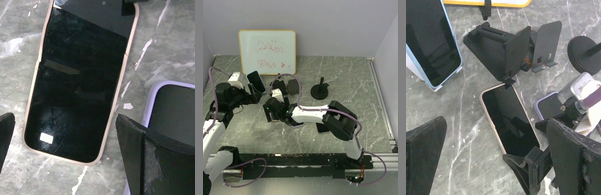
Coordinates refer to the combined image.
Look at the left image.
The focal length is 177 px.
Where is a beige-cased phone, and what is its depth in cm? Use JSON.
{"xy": [79, 81], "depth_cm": 15.5}
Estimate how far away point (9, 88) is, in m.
0.171
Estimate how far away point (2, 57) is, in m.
0.169
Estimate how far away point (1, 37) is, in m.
0.168
